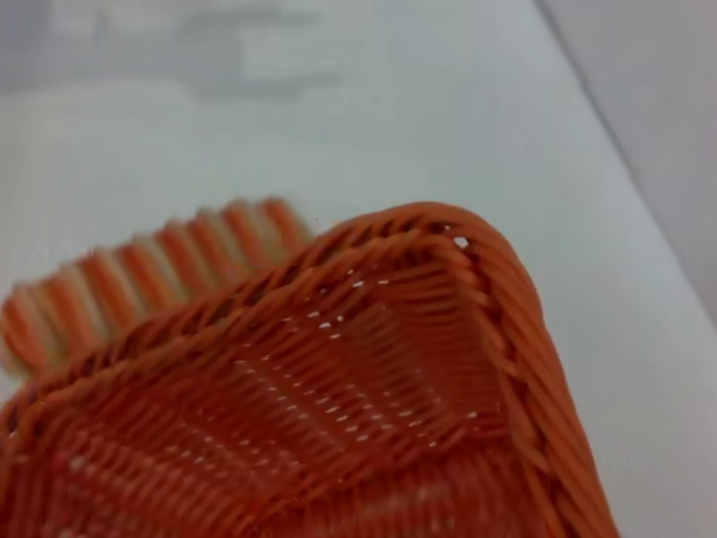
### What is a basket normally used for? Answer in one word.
Storage

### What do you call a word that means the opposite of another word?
An antonym

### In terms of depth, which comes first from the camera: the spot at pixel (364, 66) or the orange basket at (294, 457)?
the orange basket at (294, 457)

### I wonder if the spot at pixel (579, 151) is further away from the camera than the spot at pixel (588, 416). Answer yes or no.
yes

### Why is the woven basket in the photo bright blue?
It isn't blue; it's orange-red.

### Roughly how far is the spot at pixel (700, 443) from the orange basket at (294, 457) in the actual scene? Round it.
18 centimetres

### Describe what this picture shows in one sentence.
An orange-red woven basket sits on a white surface, with a blurry ridged orange and cream object beside it.

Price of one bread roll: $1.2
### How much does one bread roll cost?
$1.2

